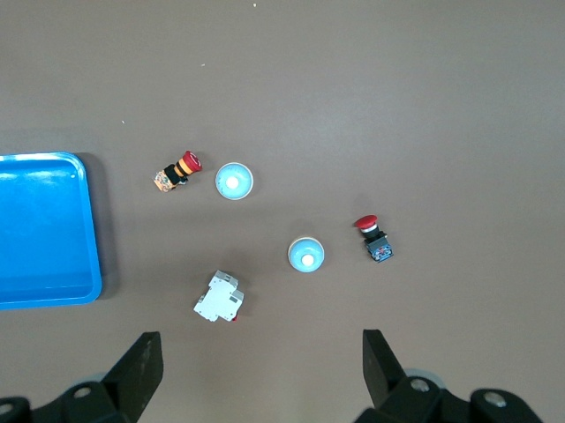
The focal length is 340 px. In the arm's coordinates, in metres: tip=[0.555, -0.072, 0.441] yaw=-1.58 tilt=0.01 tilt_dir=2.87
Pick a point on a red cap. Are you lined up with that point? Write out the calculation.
Red cap: at (191, 160)
Going straight down, the gripper lands at: (276, 214)
Error right in the picture ≈ -0.139 m
Error up in the picture ≈ 0.095 m
Picture right, in the arm's axes = (cos(yaw), sin(yaw)) = (cos(-1.58), sin(-1.58)) = (-0.009, -1.000)
Picture up, in the arm's axes = (-sin(yaw), cos(yaw)) = (1.000, -0.009)
Move = error right × picture right + error up × picture up = -0.139 × (-0.009, -1.000) + 0.095 × (1.000, -0.009) = (0.096, 0.138) m
Goal = tip + move = (0.555, -0.072) + (0.096, 0.138) = (0.651, 0.066) m
Distance to move = √(0.096² + 0.138²) = 0.168 m
Lined up (within 0.02 m)? 0.168 ≥ 0.02, so no
